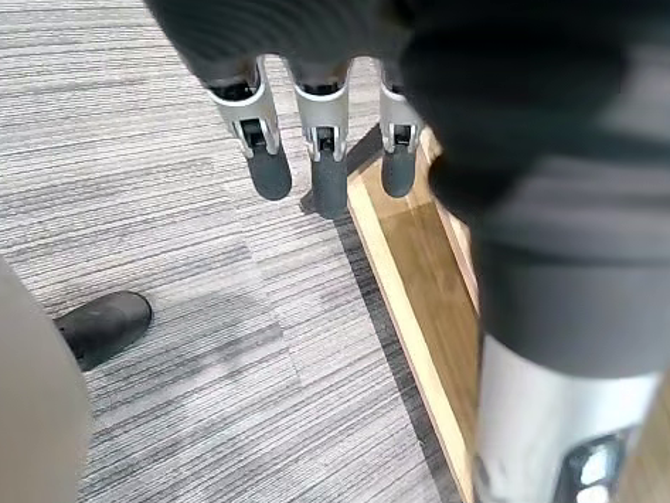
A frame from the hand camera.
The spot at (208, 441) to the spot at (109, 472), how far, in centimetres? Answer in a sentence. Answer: The spot at (109, 472) lies at a distance from the spot at (208, 441) of about 10.4 cm.
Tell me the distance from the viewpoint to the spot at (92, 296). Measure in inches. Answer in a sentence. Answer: The camera is separated from the spot at (92, 296) by 19.7 in.
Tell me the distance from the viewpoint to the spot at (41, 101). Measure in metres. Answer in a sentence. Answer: In camera coordinates, the spot at (41, 101) has a depth of 0.520 m.
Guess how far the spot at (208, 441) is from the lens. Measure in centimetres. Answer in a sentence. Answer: Seen from the camera, the spot at (208, 441) lies at a depth of 51.5 cm.
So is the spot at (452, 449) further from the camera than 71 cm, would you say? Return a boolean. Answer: false
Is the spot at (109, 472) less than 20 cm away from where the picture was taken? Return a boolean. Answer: false
